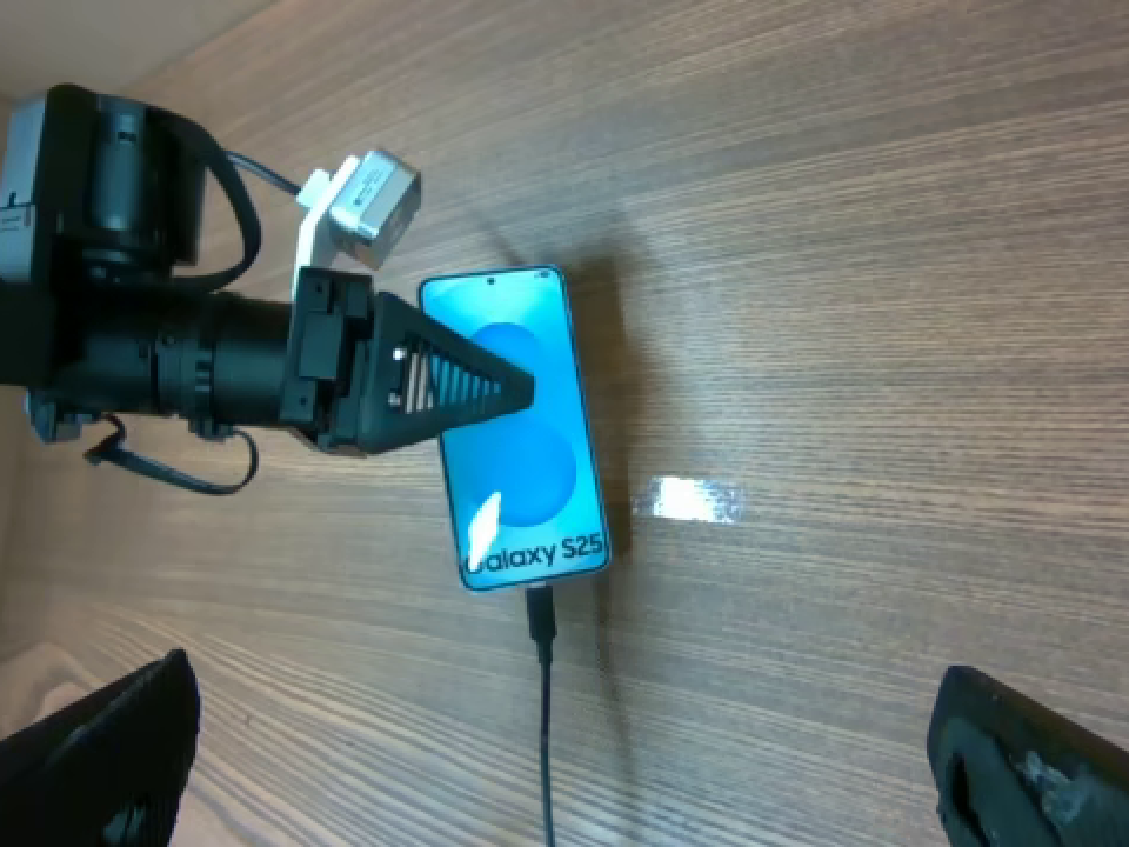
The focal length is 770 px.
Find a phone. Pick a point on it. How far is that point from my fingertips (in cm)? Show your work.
Where the fingertips would meet: at (562, 701), depth ≈ 9.5 cm
Phone: at (516, 459), depth ≈ 34.0 cm
Forward = object depth − fingertip depth = 34.0 − 9.5 = 24.5 cm
Right of the fingertips ≈ -2.1 cm
Down from the fingertips ≈ -1.7 cm
Distance = √(forward² + right² + down²) = √(24.5² + (-2.1)² + (-1.7)²) = 24.6 cm
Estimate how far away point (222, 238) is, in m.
0.612
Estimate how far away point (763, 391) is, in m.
0.327
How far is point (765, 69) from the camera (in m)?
0.347
